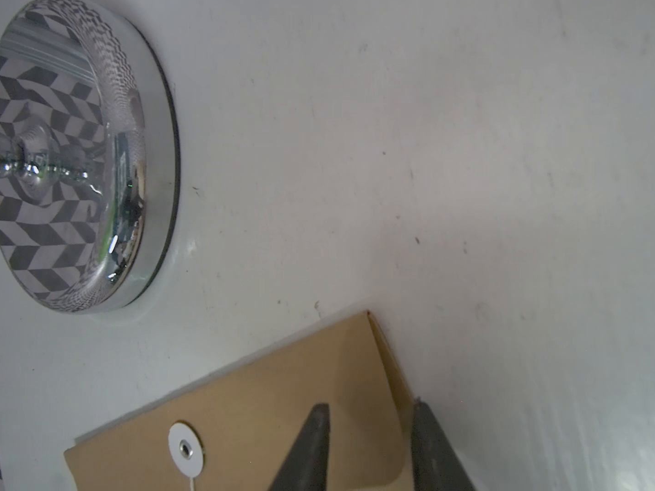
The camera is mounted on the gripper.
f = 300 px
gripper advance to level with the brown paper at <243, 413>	2.7 centimeters
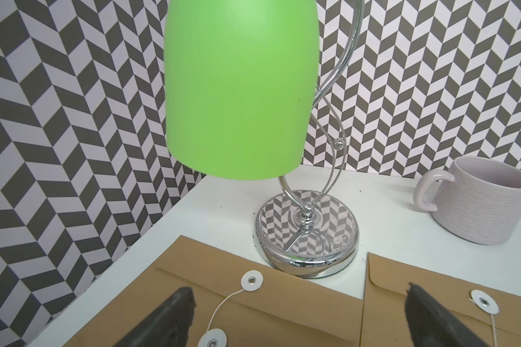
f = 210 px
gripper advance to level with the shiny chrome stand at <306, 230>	17.2 centimeters
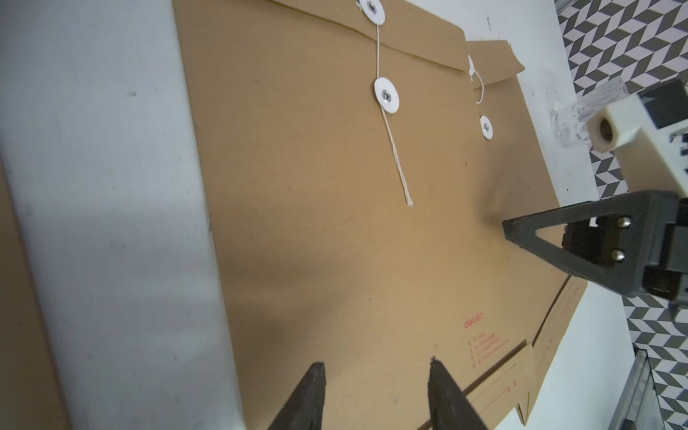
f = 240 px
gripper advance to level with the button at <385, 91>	14.6 centimeters
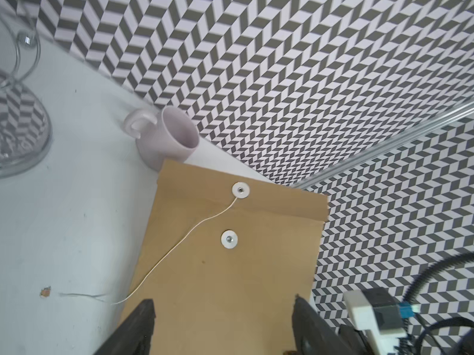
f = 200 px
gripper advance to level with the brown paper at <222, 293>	12.1 centimeters
